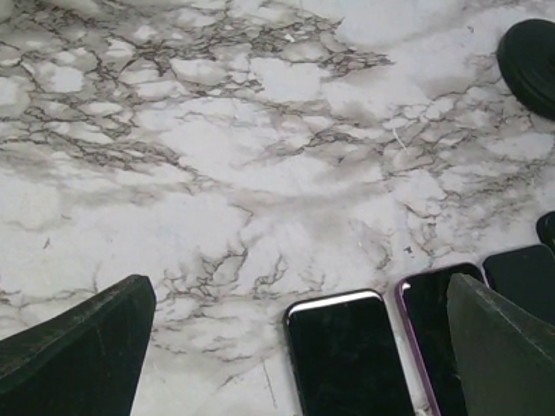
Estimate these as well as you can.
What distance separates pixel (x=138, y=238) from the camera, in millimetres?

353 millimetres

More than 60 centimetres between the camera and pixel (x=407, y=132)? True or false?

false

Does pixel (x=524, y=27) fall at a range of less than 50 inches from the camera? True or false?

true

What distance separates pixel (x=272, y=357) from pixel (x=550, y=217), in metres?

0.254 metres

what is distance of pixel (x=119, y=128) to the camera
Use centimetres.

37.9 centimetres

